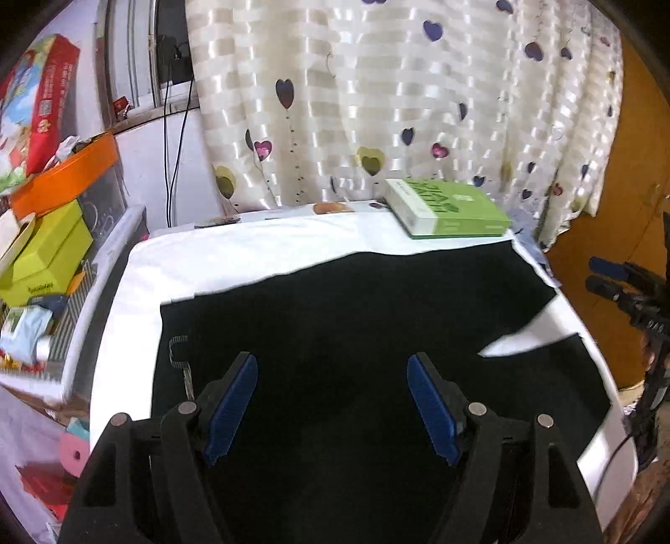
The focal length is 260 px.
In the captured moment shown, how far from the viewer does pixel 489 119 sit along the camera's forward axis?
0.461m

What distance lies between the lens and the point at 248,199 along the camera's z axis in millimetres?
439

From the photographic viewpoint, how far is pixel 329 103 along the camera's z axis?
1.274 ft

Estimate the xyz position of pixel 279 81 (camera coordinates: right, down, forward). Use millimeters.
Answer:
(-93, -379, 352)

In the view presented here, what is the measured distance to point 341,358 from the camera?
0.246m

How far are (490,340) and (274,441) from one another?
271 mm

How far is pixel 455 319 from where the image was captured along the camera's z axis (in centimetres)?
28.6

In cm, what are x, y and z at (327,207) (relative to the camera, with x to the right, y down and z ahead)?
(-0.6, -14.9, 45.9)

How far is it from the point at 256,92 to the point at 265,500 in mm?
593

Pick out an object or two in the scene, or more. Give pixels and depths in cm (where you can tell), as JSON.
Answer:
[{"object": "orange lid", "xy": [67, 176]}, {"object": "white-covered worktop", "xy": [235, 255], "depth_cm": 35.1}, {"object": "yellow-green box", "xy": [46, 251]}]

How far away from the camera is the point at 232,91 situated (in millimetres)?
288

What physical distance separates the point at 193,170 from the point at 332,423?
1.857ft

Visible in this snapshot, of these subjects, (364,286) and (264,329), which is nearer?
(264,329)

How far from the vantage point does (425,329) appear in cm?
27.3

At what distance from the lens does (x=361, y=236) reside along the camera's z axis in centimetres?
39.9

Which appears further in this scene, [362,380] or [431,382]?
[362,380]

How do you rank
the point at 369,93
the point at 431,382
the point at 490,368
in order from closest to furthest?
the point at 431,382
the point at 490,368
the point at 369,93

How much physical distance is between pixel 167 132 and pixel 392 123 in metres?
0.483
